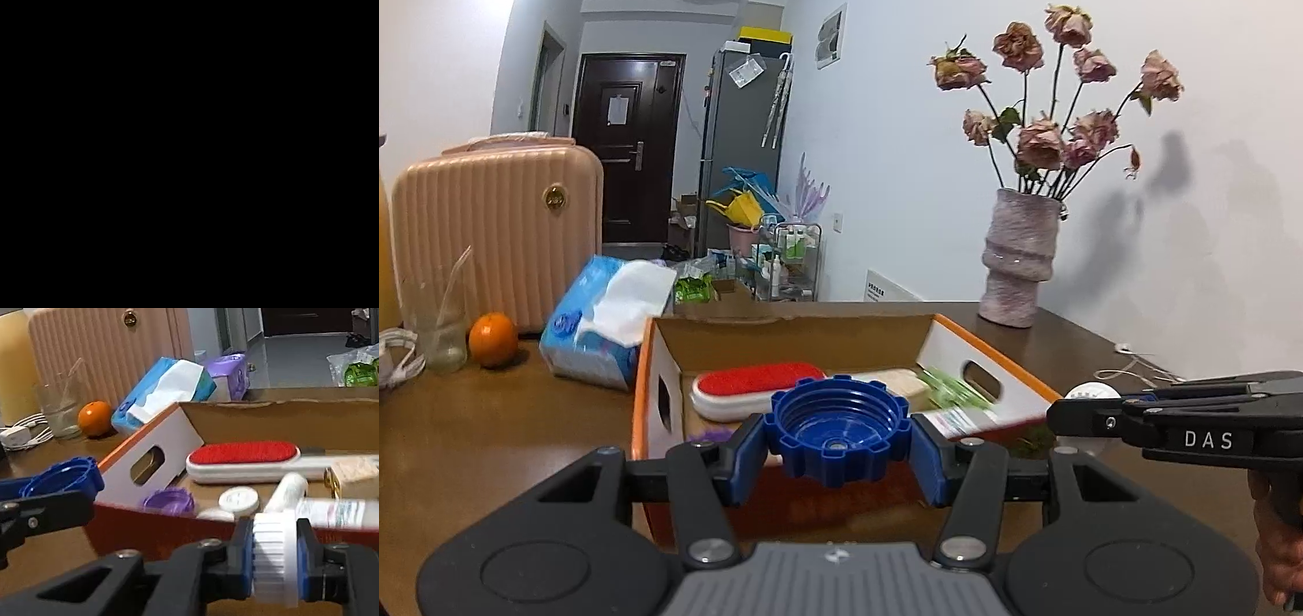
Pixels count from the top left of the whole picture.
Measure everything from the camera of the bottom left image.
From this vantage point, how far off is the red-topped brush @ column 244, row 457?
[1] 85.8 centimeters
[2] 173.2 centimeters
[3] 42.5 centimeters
3
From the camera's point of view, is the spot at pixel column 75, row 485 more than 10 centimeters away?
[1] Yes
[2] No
1
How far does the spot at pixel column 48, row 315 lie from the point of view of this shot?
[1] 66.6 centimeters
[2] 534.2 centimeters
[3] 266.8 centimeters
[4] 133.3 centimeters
1
